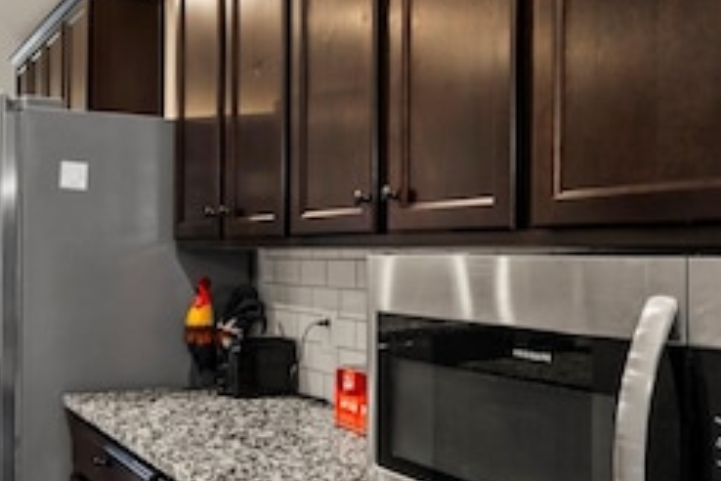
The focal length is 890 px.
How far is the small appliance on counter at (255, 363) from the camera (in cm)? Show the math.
Endpoints: (221, 366), (298, 366)
True size ≈ 22.7 cm
Size in the image = 298 - 221 = 77 px
Depth = focal length × true size / size in the image = 890 × 22.7 / 77 = 262.4 cm
